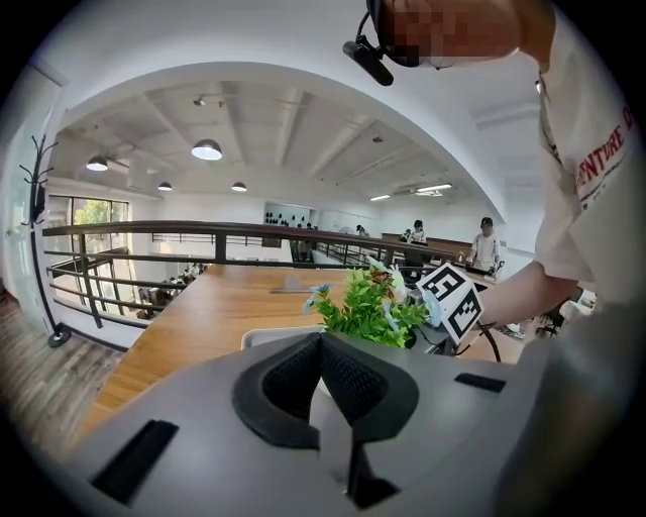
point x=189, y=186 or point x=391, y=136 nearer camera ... point x=391, y=136
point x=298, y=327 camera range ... 0.33 m
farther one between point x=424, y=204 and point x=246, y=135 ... point x=424, y=204
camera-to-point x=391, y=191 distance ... 5.57 m
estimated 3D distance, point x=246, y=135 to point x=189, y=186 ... 3.35 m
